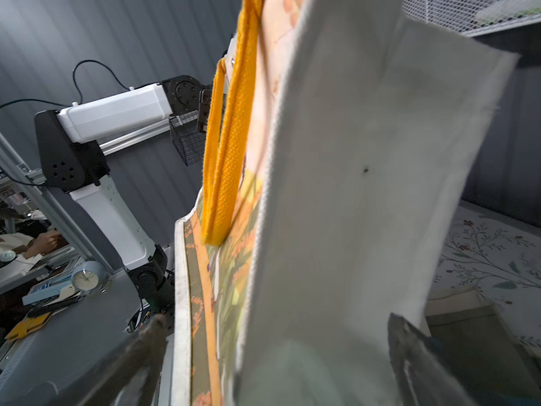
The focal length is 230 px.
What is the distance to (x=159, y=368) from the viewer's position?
95mm

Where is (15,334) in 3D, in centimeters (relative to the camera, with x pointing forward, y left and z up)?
(73.1, 77.8, -37.4)

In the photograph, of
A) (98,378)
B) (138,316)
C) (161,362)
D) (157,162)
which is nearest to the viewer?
(98,378)

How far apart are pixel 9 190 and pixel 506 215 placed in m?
1.463

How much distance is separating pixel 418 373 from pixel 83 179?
535mm

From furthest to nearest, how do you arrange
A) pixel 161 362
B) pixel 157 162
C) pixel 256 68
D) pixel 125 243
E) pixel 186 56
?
pixel 157 162, pixel 186 56, pixel 125 243, pixel 256 68, pixel 161 362

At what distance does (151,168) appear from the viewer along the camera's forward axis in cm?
78.0

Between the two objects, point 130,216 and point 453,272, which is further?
point 130,216

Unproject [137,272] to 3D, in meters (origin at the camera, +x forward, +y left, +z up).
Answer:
(0.533, 0.302, -0.146)

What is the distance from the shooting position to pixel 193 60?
28.09 inches

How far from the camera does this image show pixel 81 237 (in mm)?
765

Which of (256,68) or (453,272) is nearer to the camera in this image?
(256,68)

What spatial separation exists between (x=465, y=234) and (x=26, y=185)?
1.125 m

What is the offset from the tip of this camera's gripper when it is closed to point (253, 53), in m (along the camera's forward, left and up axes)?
(0.046, 0.015, 0.137)

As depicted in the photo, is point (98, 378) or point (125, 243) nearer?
point (98, 378)

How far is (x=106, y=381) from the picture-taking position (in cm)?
6.7

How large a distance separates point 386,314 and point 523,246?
486 mm

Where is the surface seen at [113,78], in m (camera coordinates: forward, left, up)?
(0.669, 0.452, 0.336)

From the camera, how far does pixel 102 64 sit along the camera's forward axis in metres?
0.649

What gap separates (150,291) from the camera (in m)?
0.554

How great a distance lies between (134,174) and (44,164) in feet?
1.180

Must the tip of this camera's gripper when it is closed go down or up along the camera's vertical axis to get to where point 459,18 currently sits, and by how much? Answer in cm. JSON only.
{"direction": "up", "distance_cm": 31.7}

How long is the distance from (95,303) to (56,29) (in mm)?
724

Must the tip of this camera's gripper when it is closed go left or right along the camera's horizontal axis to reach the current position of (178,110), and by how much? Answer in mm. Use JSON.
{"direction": "left", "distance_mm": 172}

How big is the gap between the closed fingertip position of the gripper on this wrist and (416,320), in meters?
0.088

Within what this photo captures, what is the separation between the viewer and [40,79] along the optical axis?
0.623 m

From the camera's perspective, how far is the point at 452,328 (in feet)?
0.988
